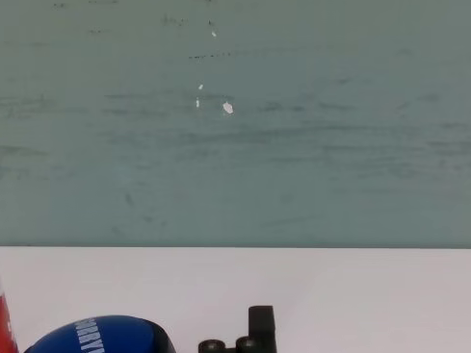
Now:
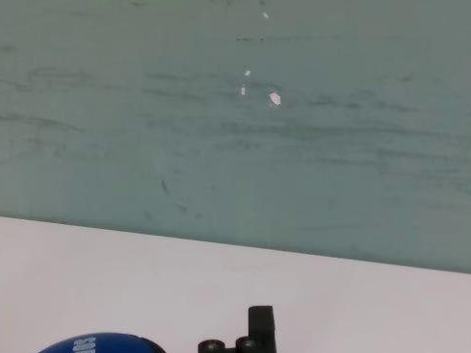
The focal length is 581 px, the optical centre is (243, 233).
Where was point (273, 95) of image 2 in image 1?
[225, 105]
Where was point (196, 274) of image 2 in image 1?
[169, 274]
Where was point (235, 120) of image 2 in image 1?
[192, 131]
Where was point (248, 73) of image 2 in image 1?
[201, 87]
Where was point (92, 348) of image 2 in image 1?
[94, 325]
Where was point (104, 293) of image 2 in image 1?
[84, 298]
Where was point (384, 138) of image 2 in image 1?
[328, 136]
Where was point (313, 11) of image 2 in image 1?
[256, 27]
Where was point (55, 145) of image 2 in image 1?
[18, 170]
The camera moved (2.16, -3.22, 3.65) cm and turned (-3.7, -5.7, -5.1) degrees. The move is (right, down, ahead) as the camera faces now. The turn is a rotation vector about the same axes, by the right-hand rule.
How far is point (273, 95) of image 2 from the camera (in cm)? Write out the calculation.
Same point in image 1: (225, 105)
Lens distortion: small
With the camera's turn undone = (225, 105) rotated by (3.7, 5.7, 5.1) degrees = (296, 66)
Disparity in y = 66 − 95 = -29 px
Pixels from centre = 66 − 233 = -167 px
Depth = (focal length × move down − pixels from centre × move ahead) ÷ disparity = (581 × (-3.22) − (-167) × 3.65) ÷ (-29) = (-1870.82 − (-609.55)) ÷ (-29) = -1261.27 ÷ (-29) = 43.5 cm
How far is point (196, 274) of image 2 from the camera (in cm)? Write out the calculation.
Same point in image 1: (169, 274)
Lens distortion: small
With the camera's turn undone = (169, 274) rotated by (3.7, 5.7, 5.1) degrees = (226, 232)
Disparity in y = 232 − 274 = -42 px
Pixels from centre = 232 − 233 = -1 px
Depth = (focal length × move down − pixels from centre × move ahead) ÷ disparity = (581 × (-3.22) − (-1) × 3.65) ÷ (-42) = (-1870.82 − (-3.65)) ÷ (-42) = -1867.17 ÷ (-42) = 44.5 cm
